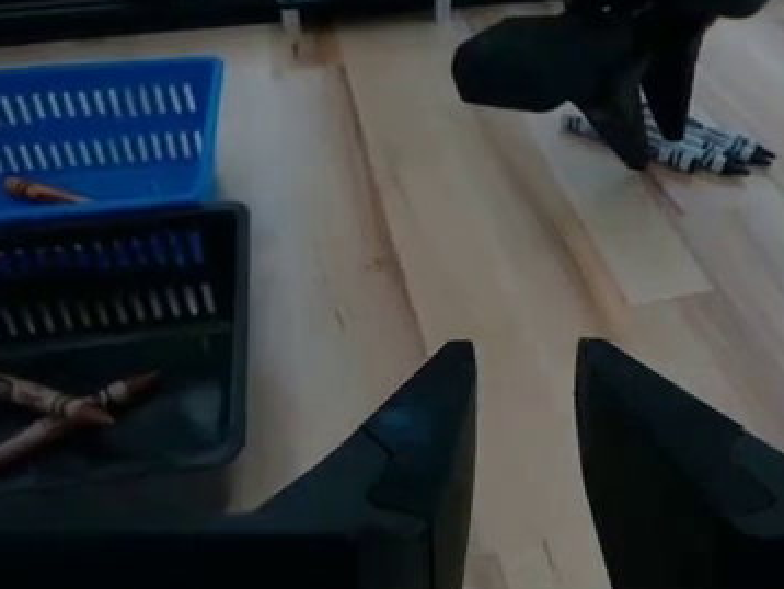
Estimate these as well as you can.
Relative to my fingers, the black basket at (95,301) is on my left.
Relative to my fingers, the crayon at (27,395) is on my left.
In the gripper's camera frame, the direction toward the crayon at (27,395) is down.
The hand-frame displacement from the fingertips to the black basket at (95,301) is 15.1 cm to the left, 6.0 cm down and 15.4 cm forward.
